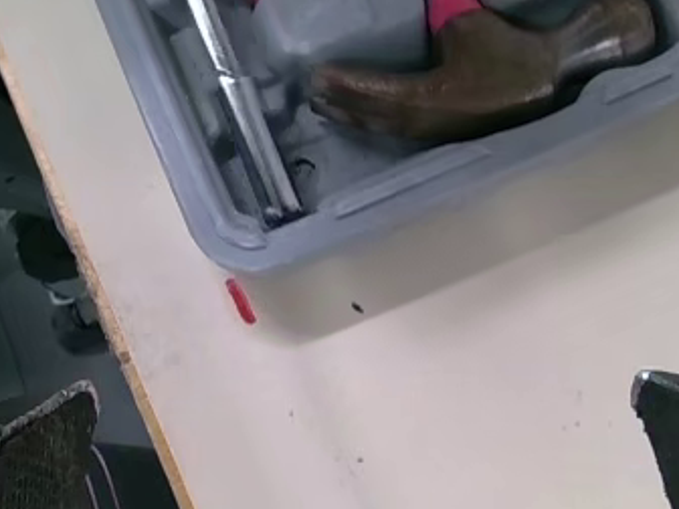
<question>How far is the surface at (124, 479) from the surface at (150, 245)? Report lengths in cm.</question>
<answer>approx 19.5cm</answer>
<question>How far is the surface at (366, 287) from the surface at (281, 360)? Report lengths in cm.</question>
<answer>approx 2.5cm</answer>
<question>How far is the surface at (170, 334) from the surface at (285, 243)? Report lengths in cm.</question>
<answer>approx 3.8cm</answer>
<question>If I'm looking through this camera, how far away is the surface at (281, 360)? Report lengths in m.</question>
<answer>Looks like 0.177m.</answer>
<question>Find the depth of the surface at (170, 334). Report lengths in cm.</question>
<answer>18.1cm or so.</answer>
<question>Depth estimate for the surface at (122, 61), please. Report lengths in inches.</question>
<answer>Close to 7.3in.</answer>
